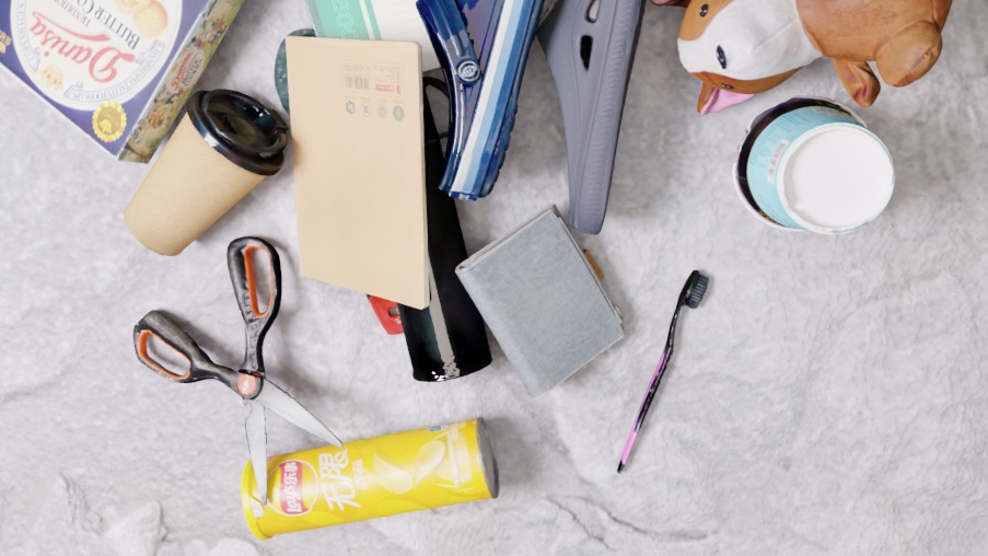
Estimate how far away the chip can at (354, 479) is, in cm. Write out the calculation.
Edge pixels: (242, 502), (493, 456)
Physical size across the line of sight ≈ 22.0 cm
Size in the image = √((493 − 242)² + (502 − 456)²) = 255 px
Focal length ≈ 1000 px
Depth = focal length × physical size / size in the image = 1000 × 22.0 / 255 = 86.3 cm
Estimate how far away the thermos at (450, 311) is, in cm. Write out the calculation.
Edge pixels: (423, 80), (473, 373)
Physical size across the line of sight ≈ 24.5 cm
Size in the image = √((473 − 423)² + (373 − 80)²) = 297 px
Depth = focal length × physical size / size in the image = 1000 × 24.5 / 297 = 82.5 cm
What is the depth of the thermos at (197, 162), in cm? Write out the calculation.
Edge pixels: (252, 96), (161, 254)
Physical size across the line of sight ≈ 15.3 cm
Size in the image = √((252 − 161)² + (254 − 96)²) = 182 px
Depth = focal length × physical size / size in the image = 1000 × 15.3 / 182 = 84.1 cm
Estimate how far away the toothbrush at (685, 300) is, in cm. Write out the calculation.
Edge pixels: (706, 274), (617, 467)
Physical size across the line of sight ≈ 17.8 cm
Size in the image = √((706 − 617)² + (467 − 274)²) = 213 px
Depth = focal length × physical size / size in the image = 1000 × 17.8 / 213 = 83.6 cm
